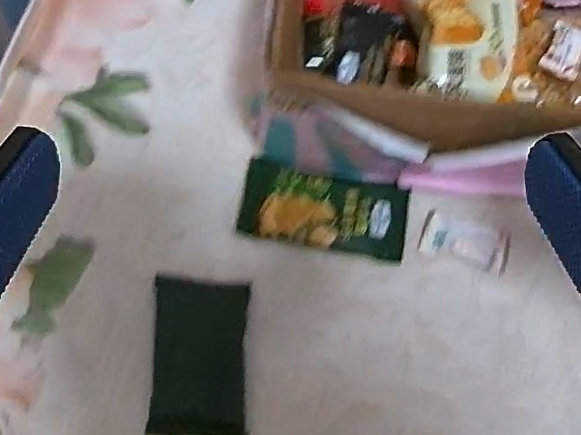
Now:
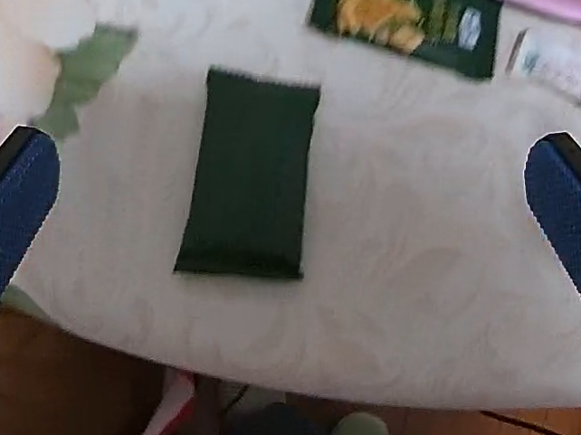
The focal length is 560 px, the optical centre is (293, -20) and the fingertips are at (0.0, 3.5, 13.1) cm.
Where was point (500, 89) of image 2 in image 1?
[411, 267]
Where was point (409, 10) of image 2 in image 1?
[324, 210]
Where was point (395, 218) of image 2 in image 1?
[323, 383]
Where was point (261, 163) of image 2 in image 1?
[207, 348]
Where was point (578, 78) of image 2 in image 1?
[486, 247]
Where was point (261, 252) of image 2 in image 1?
[212, 419]
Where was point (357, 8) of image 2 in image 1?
[277, 213]
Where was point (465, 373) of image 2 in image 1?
out of view
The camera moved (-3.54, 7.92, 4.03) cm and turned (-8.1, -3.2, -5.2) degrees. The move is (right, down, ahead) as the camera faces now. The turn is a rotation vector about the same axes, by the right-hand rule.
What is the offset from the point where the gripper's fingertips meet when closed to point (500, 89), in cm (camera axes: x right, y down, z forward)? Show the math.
Match in image 1: (411, 267)
Lens distortion: too large to triangulate
Depth by eye ≈ 28.1 cm
Right of the camera ≈ 11.1 cm
Down from the camera ≈ 5.9 cm
From the fingertips = (right, down, depth) − fingertips = (11.1, 5.9, 28.1) − (0.0, 3.5, 13.1) = (11.1, 2.4, 15.0) cm
Between the fingers? no
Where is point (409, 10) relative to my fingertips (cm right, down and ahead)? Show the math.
Match in image 1: (324, 210)
Lens distortion: too large to triangulate
Depth by eye ≈ 29.4 cm
Right of the camera = (x − centre x) × depth / focal length = (409 − 293) × 29.4 / 560 = 6.1 cm
Down from the camera = (y − centre y) × depth / focal length = (10 − (-20)) × 29.4 / 560 = 1.6 cm
From the fingertips = (right, down, depth) − fingertips = (6.1, 1.6, 29.4) − (0.0, 3.5, 13.1) = (6.1, -1.9, 16.3) cm
Between the fingers? no
